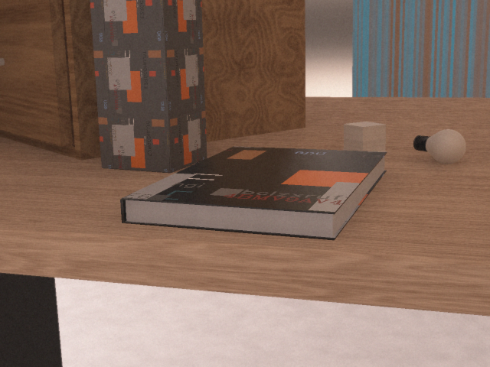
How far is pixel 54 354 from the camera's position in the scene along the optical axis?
147.5 cm

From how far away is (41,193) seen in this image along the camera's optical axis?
52.1 cm

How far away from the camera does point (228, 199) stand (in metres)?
0.42

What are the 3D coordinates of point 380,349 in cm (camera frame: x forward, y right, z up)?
(179.2, 35.4, -43.2)

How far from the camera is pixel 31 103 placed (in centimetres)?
70.0

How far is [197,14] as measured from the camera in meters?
0.61

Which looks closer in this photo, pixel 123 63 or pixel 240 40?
pixel 123 63

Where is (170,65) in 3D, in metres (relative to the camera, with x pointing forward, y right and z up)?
(0.572, -0.062, 0.098)

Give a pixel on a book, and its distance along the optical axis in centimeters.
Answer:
(262, 192), 43.9 centimeters

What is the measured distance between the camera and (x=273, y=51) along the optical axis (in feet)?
2.58

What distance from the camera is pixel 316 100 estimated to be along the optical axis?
3.763ft

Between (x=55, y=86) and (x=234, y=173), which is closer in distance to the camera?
(x=234, y=173)

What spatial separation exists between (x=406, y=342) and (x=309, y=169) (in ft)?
4.73

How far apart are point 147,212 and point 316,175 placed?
0.13 metres

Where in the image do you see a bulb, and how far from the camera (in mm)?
(442, 146), 582 mm

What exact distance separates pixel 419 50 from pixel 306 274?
503.2 cm

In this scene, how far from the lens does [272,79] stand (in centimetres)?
79.1

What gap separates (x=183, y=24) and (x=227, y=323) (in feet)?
4.86

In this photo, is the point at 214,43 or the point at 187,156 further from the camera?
the point at 214,43
